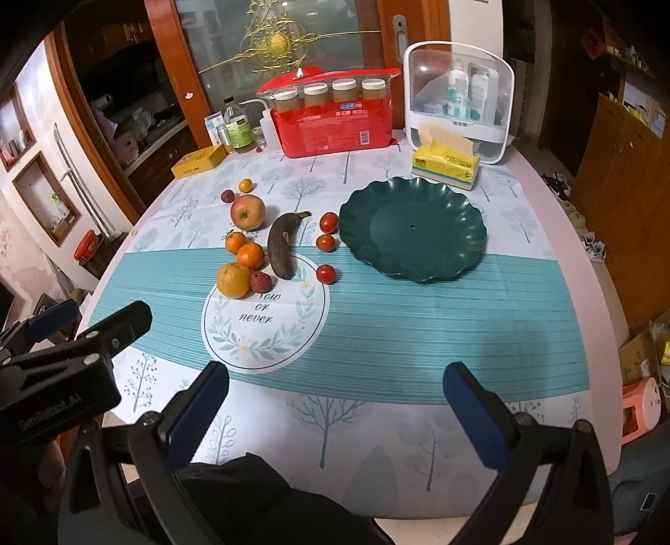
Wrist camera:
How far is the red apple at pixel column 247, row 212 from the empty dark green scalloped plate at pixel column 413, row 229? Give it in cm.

roughly 29.0 cm

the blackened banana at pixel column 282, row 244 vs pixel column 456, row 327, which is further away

the blackened banana at pixel column 282, row 244

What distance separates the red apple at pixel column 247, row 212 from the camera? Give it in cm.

roughly 42.8 cm

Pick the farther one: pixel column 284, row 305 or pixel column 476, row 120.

pixel column 476, row 120

